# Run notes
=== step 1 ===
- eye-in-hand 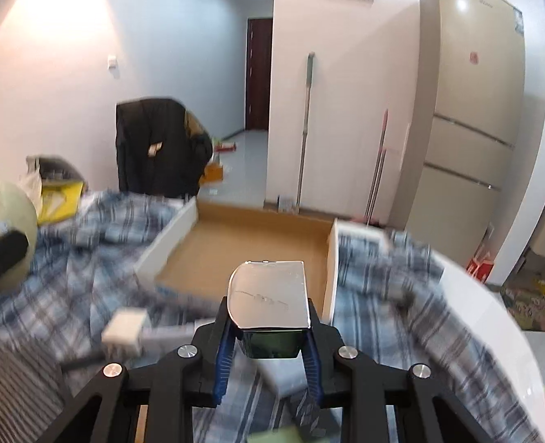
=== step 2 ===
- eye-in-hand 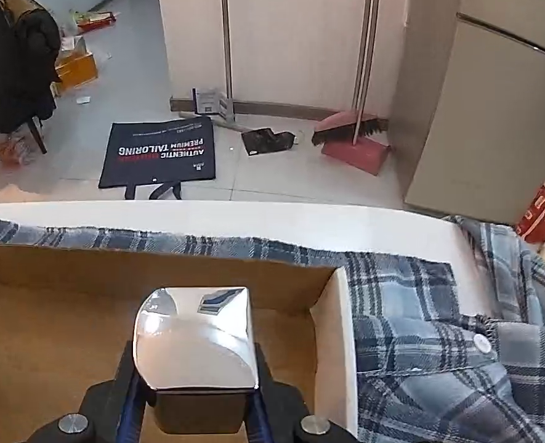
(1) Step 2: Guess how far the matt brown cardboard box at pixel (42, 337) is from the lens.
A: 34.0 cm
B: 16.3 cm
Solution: B
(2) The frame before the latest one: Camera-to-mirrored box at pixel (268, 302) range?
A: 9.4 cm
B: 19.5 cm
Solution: A
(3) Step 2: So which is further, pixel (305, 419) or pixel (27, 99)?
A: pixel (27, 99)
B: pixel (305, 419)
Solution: A
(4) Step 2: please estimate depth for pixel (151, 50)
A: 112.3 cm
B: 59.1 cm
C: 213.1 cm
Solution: C
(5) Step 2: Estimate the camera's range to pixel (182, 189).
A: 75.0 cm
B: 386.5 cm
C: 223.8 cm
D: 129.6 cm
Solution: D
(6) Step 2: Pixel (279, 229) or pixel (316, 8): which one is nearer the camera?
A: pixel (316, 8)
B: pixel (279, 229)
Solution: B
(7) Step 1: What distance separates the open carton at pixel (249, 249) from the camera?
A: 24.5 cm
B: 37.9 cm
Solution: B
